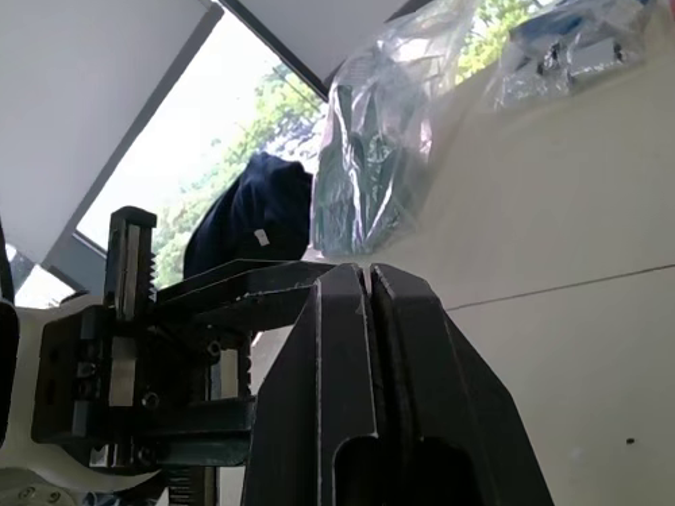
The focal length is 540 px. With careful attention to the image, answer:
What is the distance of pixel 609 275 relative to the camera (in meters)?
0.286

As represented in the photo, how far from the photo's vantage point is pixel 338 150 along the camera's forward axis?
57.4 cm

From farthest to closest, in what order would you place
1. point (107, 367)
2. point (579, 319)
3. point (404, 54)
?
point (404, 54) → point (579, 319) → point (107, 367)

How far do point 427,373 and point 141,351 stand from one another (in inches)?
4.34

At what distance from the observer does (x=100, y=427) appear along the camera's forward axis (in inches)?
5.55

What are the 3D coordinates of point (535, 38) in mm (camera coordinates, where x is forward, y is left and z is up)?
(464, -172, 187)

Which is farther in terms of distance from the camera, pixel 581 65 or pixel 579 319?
pixel 581 65

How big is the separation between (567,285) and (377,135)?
0.996 feet

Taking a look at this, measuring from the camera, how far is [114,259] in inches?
6.43

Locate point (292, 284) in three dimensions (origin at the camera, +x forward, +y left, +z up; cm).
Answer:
(13.3, 1.1, -0.8)

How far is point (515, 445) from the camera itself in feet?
0.202

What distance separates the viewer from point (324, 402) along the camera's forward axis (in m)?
0.063

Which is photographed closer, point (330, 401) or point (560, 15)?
point (330, 401)

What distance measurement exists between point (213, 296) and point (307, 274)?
29 millimetres

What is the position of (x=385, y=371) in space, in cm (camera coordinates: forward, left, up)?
(7.1, -0.6, -1.6)

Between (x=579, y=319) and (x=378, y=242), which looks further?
(x=378, y=242)

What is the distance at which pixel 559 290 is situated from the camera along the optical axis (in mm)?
311

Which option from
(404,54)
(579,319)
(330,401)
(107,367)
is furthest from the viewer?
(404,54)

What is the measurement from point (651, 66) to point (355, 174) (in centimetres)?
27.0

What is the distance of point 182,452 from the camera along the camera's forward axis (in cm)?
14.3

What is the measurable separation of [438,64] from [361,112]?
9.2 cm

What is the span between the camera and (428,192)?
532 millimetres

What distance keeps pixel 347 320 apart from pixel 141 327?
99 millimetres
